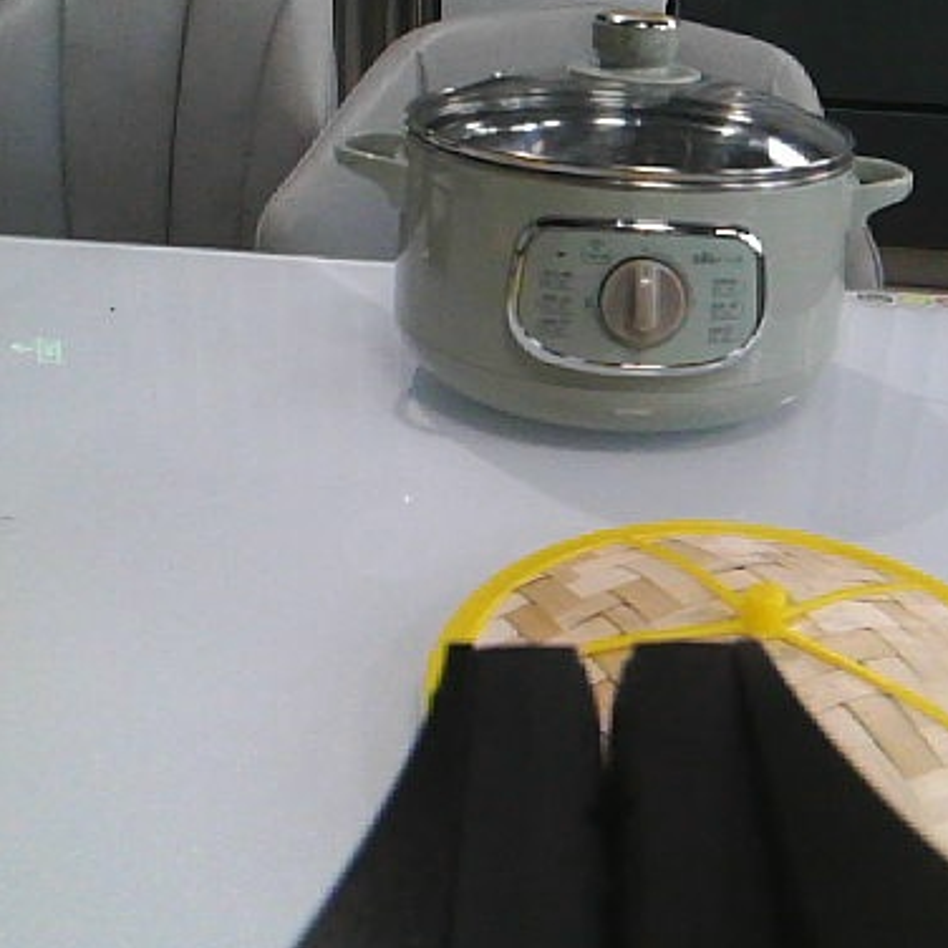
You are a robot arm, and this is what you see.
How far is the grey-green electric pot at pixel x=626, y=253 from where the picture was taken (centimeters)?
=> 56.4 centimeters.
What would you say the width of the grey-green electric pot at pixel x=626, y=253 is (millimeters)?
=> 235 millimeters.
